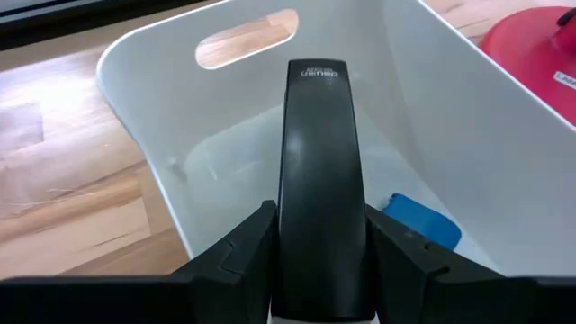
Q1. Let me know the depth of the stapler.
A1. Approximately 9.9 cm.

Q2. How far is pixel (218, 62) from where the picture was taken?
A2. Approximately 22.1 cm.

